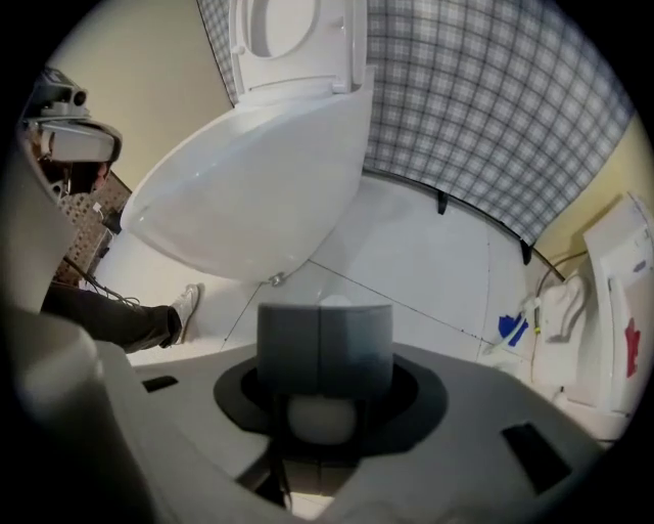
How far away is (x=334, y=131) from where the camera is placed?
0.858ft

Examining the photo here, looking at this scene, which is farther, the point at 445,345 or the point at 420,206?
the point at 420,206

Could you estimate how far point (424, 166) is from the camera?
0.537 m

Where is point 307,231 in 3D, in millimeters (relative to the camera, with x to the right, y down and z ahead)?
(-59, -79, 429)

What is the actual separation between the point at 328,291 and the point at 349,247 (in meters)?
0.181

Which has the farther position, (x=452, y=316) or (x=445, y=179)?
(x=445, y=179)

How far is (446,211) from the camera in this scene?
1.947 ft

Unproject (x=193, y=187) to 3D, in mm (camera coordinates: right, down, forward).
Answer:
(-160, -86, 139)

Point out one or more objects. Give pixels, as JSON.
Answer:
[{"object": "toilet brush", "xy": [512, 329]}]

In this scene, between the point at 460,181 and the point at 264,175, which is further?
the point at 460,181

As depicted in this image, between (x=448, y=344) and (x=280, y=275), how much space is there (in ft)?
1.896

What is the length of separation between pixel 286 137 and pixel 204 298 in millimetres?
634

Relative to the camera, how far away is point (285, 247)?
15.30 inches

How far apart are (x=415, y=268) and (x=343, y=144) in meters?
0.449

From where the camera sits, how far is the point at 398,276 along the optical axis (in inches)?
19.58

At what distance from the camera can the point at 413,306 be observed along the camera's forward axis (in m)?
0.451

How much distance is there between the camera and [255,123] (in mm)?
318

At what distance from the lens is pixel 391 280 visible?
1.620ft
